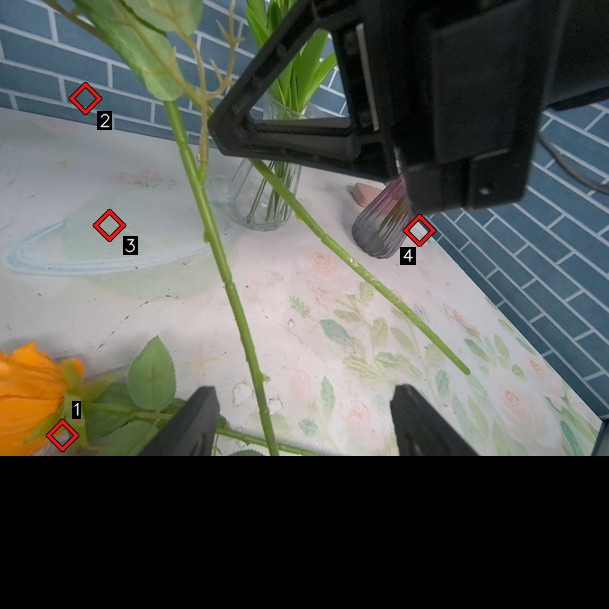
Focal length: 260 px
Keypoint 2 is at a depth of 0.426 m.
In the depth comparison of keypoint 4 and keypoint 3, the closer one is keypoint 3.
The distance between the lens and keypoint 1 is 0.172 m.
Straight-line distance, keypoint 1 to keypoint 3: 0.208 m.
